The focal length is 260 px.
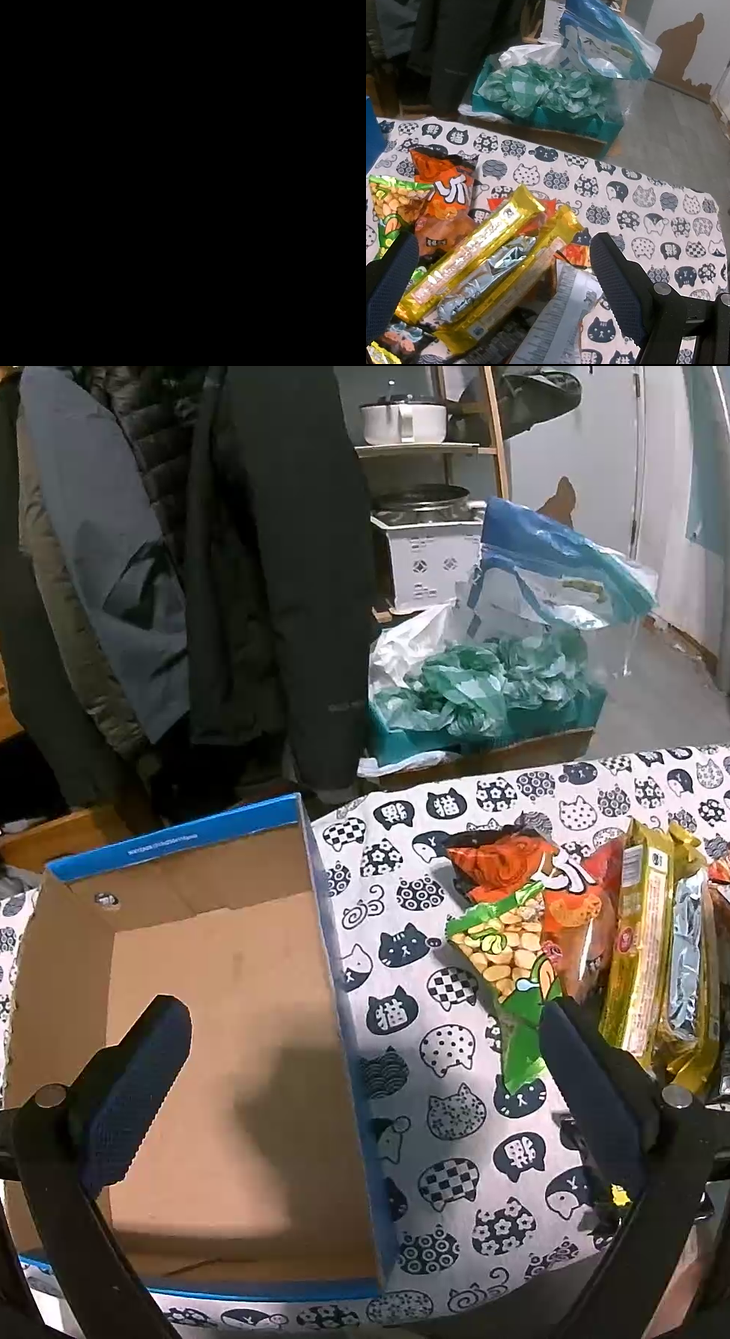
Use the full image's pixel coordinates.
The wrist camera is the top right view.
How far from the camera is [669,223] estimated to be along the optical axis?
0.411m

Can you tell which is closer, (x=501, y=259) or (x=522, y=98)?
(x=501, y=259)

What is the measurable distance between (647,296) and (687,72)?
183.9cm

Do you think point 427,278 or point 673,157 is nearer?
point 427,278

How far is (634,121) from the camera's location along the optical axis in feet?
4.058

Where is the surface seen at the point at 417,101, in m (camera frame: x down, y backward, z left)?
(-0.298, -0.819, 0.474)

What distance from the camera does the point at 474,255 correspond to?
26.6 cm

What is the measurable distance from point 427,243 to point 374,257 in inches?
3.75

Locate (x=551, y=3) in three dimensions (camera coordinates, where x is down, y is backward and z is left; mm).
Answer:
(-504, -598, -31)

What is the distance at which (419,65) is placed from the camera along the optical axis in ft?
1.954

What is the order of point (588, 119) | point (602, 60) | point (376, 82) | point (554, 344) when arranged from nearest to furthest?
point (554, 344) < point (602, 60) < point (588, 119) < point (376, 82)

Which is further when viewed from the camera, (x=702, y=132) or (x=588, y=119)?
(x=702, y=132)

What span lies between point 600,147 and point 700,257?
1.162ft

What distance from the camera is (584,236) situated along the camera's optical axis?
381mm

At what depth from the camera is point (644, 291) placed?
0.254 feet

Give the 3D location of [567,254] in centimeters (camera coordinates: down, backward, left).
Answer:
(8.9, -30.5, -2.5)

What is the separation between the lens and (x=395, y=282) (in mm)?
76

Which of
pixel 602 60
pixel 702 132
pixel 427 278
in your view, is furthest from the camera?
pixel 702 132

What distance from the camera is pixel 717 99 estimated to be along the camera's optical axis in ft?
4.888

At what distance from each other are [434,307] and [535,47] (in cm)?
61.8

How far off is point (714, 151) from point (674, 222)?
114.9cm

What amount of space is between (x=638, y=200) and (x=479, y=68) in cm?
44.9

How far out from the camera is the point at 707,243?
1.261 ft
